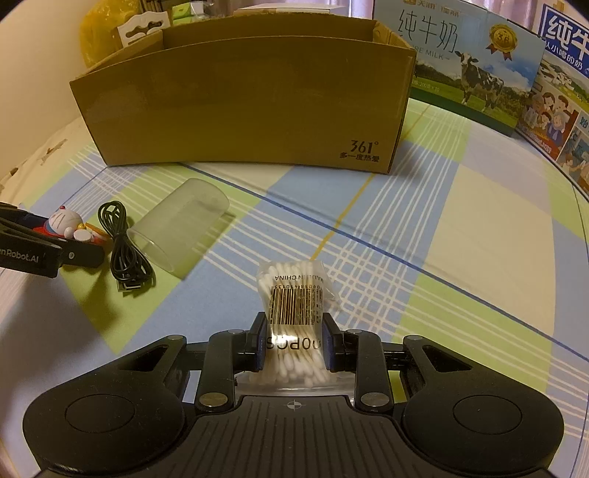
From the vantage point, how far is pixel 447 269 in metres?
0.19

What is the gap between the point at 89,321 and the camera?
160mm

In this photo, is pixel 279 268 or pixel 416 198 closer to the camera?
pixel 279 268

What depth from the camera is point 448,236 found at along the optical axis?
20.5 centimetres

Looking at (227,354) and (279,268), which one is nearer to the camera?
(227,354)

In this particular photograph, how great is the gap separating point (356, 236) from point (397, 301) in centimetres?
5.9

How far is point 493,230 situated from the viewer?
0.684 feet

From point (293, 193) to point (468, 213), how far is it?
0.542 feet

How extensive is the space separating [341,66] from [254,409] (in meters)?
0.21

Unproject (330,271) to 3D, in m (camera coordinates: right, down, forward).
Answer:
(0.024, 0.012, 0.188)

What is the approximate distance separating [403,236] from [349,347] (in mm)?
137

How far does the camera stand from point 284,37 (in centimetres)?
14.9

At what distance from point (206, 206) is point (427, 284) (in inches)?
6.91

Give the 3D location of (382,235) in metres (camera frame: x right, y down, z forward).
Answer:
(0.068, -0.015, 0.205)

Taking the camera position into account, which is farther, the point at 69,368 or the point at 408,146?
the point at 408,146

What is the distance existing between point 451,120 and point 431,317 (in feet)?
1.07

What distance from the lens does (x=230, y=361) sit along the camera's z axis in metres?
0.08

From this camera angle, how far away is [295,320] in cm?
12.6

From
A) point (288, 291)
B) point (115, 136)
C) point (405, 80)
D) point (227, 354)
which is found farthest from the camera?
point (115, 136)

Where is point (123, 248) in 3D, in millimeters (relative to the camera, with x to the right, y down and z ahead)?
(-130, -5, 180)

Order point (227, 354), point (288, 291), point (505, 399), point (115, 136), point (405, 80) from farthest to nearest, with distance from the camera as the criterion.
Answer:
point (115, 136) → point (405, 80) → point (288, 291) → point (227, 354) → point (505, 399)

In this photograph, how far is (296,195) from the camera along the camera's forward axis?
0.23 m

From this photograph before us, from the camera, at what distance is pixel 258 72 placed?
17.5 centimetres
